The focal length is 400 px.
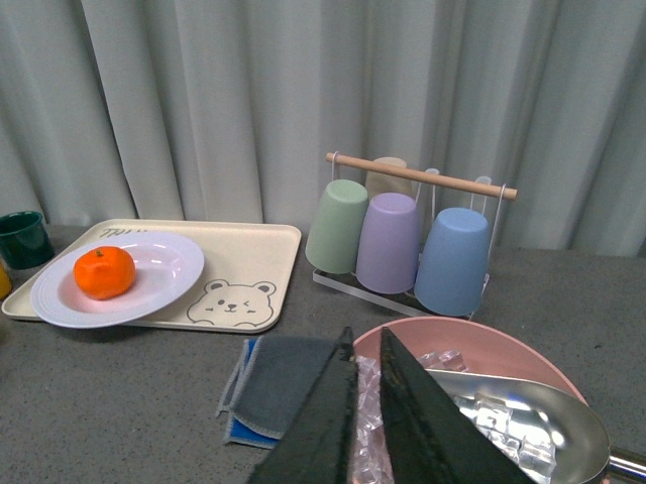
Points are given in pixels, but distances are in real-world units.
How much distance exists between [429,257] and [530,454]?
215 millimetres

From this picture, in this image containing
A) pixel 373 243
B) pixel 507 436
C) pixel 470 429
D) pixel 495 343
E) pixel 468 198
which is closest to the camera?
pixel 470 429

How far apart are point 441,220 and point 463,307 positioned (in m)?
0.10

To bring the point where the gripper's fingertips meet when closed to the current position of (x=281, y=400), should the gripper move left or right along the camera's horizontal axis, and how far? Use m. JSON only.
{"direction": "left", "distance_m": 0.051}

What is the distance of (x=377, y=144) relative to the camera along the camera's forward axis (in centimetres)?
65.6

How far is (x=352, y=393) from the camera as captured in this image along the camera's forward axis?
79 mm

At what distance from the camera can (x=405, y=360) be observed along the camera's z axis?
86 millimetres

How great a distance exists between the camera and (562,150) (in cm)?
62.0

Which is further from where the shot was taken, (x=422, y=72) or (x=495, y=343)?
(x=422, y=72)

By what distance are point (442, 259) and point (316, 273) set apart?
0.22 meters

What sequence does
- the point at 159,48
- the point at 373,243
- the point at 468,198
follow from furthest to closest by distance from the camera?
the point at 159,48 > the point at 468,198 > the point at 373,243

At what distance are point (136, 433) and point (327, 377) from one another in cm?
39.1

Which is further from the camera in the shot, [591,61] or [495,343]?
[591,61]

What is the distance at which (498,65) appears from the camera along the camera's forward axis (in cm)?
56.2

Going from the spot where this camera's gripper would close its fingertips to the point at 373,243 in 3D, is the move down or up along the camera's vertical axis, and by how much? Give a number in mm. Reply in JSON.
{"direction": "up", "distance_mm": 26}

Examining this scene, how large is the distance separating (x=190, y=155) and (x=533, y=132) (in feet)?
1.85

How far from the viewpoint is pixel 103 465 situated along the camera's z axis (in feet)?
1.19

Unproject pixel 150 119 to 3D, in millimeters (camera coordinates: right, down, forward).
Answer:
(-271, -201, 628)

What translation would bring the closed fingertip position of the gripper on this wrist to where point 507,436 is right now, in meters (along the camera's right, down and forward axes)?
(0.127, 0.117, 0.193)

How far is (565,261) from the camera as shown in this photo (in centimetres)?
65.2

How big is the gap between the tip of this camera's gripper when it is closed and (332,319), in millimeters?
438

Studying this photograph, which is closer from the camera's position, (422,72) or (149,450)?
(149,450)

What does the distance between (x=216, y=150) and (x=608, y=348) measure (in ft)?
2.00

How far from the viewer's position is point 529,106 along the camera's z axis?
616 mm

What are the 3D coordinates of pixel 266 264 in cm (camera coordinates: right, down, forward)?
(-8.9, 2.8, 63.6)

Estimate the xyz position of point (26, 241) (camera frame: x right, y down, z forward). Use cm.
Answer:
(-46.6, -0.9, 62.4)

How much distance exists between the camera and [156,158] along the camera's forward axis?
0.67m
